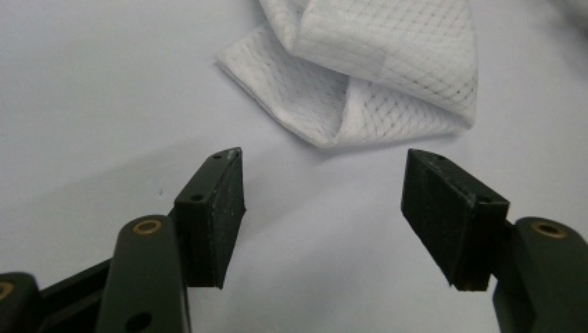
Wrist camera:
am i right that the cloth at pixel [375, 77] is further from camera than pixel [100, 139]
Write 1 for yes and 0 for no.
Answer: 1
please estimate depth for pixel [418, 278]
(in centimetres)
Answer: 14.3
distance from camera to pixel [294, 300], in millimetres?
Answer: 121
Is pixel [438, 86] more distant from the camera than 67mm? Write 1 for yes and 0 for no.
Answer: 1
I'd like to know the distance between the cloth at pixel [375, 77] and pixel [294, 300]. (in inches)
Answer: 4.3
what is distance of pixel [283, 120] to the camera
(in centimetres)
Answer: 14.4
